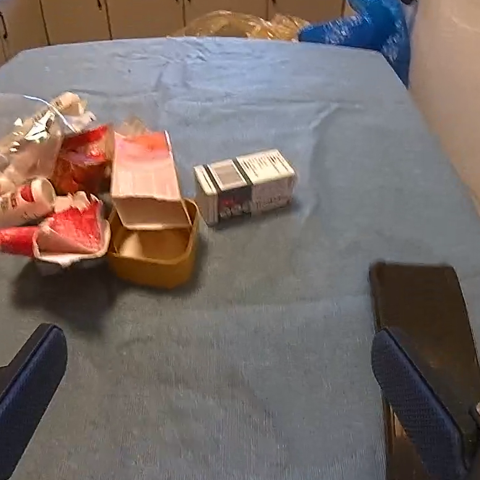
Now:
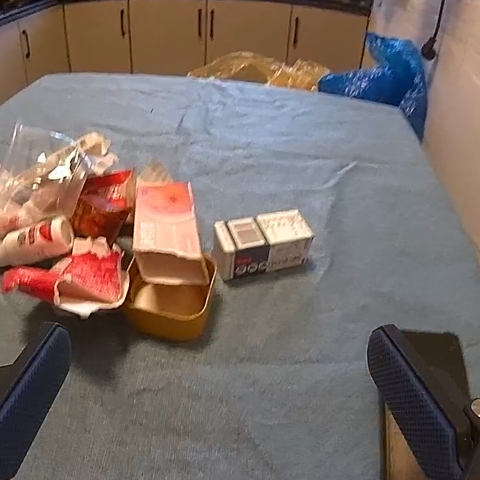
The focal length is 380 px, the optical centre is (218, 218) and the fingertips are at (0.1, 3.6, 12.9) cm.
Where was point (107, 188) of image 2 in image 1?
[86, 146]
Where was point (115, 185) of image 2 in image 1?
[94, 142]
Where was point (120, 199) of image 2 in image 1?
[100, 154]
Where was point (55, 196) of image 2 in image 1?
[35, 159]
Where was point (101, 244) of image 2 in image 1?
[80, 197]
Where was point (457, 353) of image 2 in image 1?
[455, 286]
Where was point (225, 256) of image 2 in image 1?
[207, 199]
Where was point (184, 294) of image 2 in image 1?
[167, 239]
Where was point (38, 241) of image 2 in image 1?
[20, 204]
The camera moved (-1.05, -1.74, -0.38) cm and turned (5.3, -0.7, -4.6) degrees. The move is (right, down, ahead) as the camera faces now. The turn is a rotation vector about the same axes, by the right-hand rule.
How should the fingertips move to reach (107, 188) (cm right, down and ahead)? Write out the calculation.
Same point in image 1: (86, 146)
Lens distortion: too large to triangulate
Depth: about 34.4 cm
Right of the camera: about -10.3 cm
Down from the camera: about -2.8 cm
Offset = (right, down, depth) - fingertips = (-10.3, -2.8, 34.4) - (0.1, 3.6, 12.9) = (-10.4, -6.4, 21.5) cm
Is that point where the fingertips would close? no
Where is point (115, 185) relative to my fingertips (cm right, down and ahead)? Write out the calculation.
Same point in image 1: (94, 142)
Lens distortion: too large to triangulate
Depth: about 34.7 cm
Right of the camera: about -9.6 cm
Down from the camera: about -3.1 cm
Offset = (right, down, depth) - fingertips = (-9.6, -3.1, 34.7) - (0.1, 3.6, 12.9) = (-9.7, -6.7, 21.8) cm
Is that point where the fingertips would close? no
